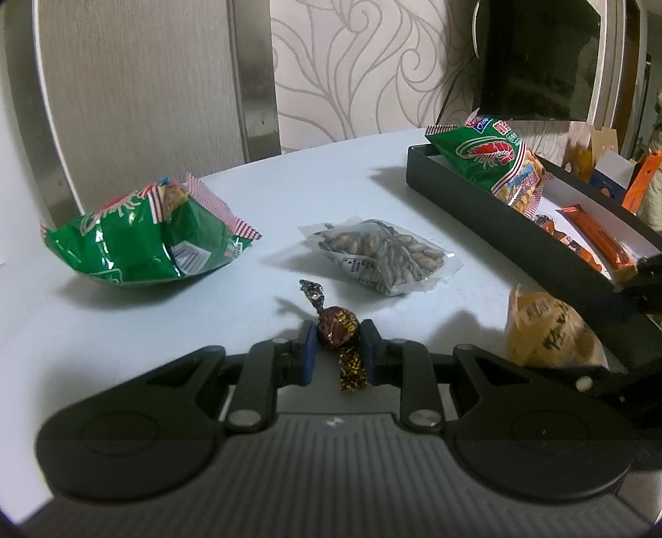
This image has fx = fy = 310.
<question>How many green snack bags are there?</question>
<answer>Two green bags</answer>
<question>Distance of the brown foil-wrapped candy at <336, 329> relative to the green crumpled bag at <141, 240>, in centimetres? No need to be exact. Format: JSON</question>
<answer>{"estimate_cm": 11}</answer>
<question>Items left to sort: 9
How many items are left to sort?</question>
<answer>9 items</answer>
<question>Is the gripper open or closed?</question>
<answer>The gripper is closed around an object.</answer>
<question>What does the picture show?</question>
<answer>A black gripper holds a shiny brown wrapped candy over a white table, with snack packets around it and a dark box of more packets on the right.</answer>
<question>Estimate depth: the green crumpled bag at <141, 240>. Answer in centimetres. No need to be exact. Format: JSON</question>
<answer>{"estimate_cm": 14}</answer>
<question>Depth reading at the white table at <124, 331>, in centimetres? No need to be exact. Format: JSON</question>
<answer>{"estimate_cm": 17}</answer>
<question>What distance separates the brown foil-wrapped candy at <336, 329> from the camera, in centimetres? No need to be exact. Format: JSON</question>
<answer>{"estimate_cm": 15}</answer>
